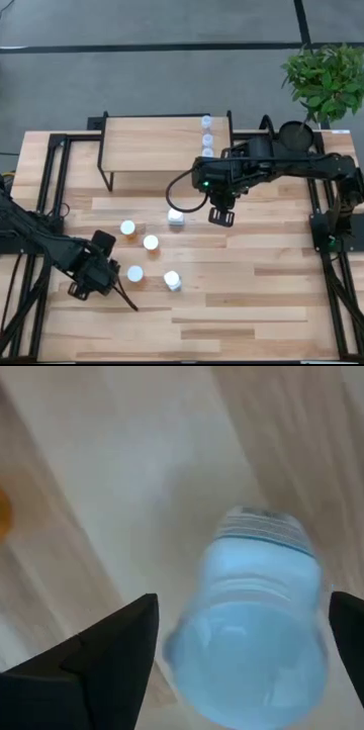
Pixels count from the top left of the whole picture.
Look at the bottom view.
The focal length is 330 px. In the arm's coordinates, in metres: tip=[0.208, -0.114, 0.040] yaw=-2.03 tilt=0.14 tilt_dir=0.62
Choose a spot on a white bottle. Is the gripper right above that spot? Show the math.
White bottle: pixel (250, 631)
Spot straight below the gripper: (243, 608)
Offset right in the picture ≈ 0.002 m
Offset up in the picture ≈ 0.011 m, after correcting for the viewing angle (in raw pixels, the point is below the landing spot)
Picture right, in the arm's axes = (cos(yaw), sin(yaw)) = (cos(-2.03), sin(-2.03)) = (-0.443, -0.896)
Picture up, in the arm's axes = (-sin(yaw), cos(yaw)) = (0.896, -0.443)
Move = offset right × picture right + offset up × picture up = 0.002 × (-0.443, -0.896) + 0.011 × (0.896, -0.443) = (0.009, -0.007) m
Goal = tip + move = (0.208, -0.114) + (0.009, -0.007) = (0.217, -0.121) m
Distance to move = √(0.009² + (-0.007)²) = 0.011 m
Lined up (within 0.02 m)? 0.011 < 0.02, so yes
